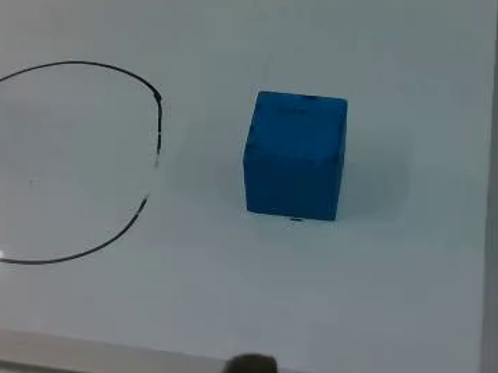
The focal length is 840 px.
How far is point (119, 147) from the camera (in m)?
0.51
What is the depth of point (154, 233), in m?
0.47
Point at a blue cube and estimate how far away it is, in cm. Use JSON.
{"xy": [293, 161], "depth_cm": 43.2}
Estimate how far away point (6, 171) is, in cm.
49.9
